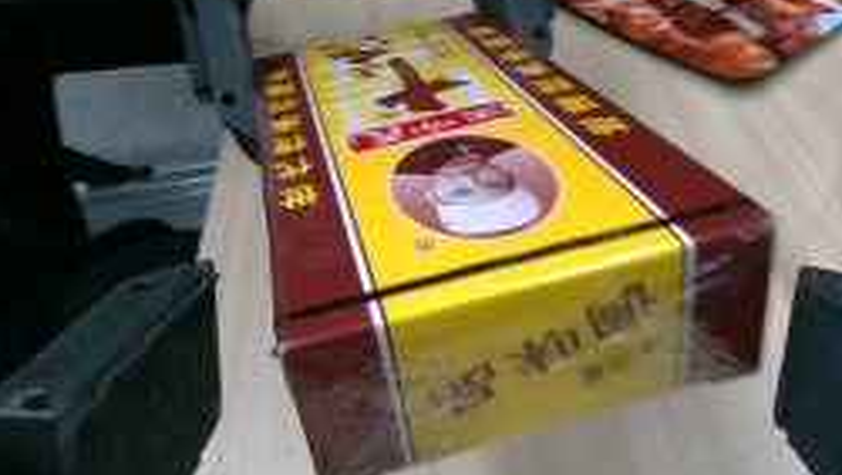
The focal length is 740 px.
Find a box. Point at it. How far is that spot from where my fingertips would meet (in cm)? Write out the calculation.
Where the fingertips would meet: pixel (484, 288), depth ≈ 11.2 cm
Box: pixel (520, 261), depth ≈ 8.6 cm
Forward = object depth - fingertip depth = 8.6 - 11.2 = -2.6 cm
Right of the fingertips ≈ 0.2 cm
Down from the fingertips ≈ -0.5 cm
Distance = √(forward² + right² + down²) = √((-2.6)² + 0.2² + (-0.5)²) = 2.7 cm
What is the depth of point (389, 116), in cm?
12.8
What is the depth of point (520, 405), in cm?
9.0
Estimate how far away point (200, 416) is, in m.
0.087
